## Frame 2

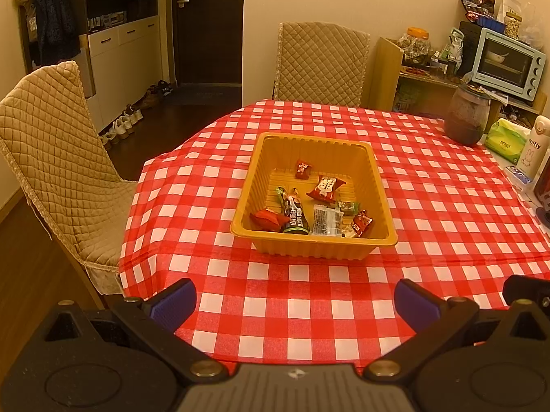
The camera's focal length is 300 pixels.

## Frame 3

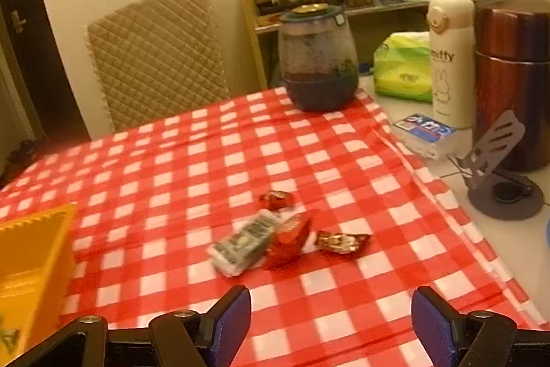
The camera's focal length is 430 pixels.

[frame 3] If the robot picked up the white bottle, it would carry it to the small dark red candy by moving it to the left in the frame.
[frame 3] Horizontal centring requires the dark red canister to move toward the left.
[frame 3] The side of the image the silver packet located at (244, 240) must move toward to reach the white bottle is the right.
